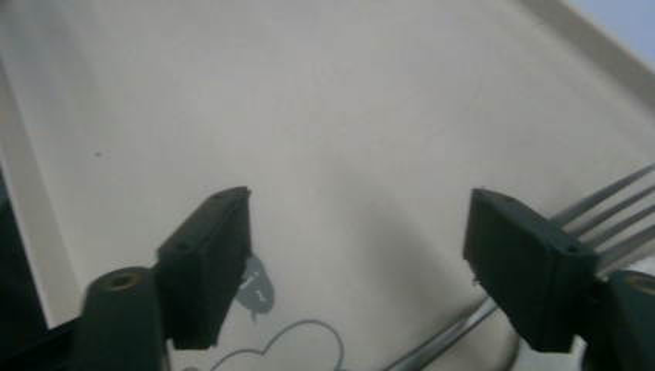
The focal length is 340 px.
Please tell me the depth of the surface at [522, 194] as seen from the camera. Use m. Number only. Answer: 0.138
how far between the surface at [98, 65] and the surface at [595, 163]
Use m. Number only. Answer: 0.264
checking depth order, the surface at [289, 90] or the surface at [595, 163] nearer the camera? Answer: surface at [595, 163]
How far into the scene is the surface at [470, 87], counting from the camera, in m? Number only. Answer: 0.153
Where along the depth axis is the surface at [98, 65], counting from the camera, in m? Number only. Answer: 0.202
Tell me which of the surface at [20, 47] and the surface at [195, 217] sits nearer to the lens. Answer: surface at [195, 217]
